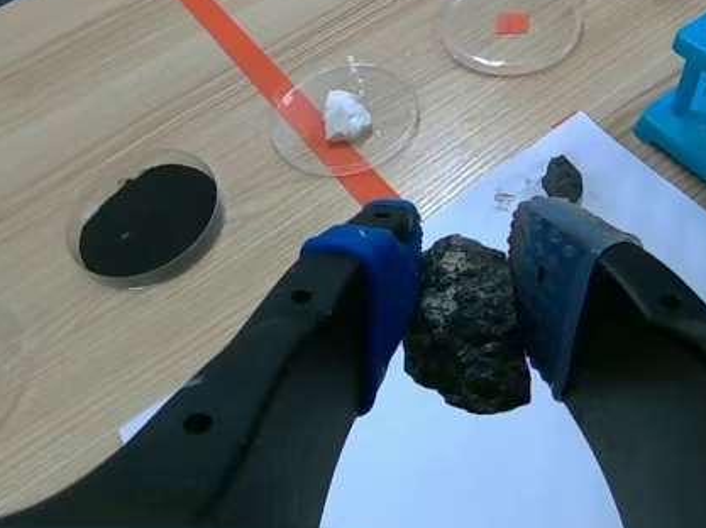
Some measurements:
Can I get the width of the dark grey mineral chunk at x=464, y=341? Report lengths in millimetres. 22 mm
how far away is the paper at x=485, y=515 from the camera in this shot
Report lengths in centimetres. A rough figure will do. 28 cm
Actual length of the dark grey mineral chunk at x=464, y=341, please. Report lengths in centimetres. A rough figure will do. 4 cm
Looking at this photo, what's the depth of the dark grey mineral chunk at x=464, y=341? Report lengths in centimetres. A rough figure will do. 13 cm
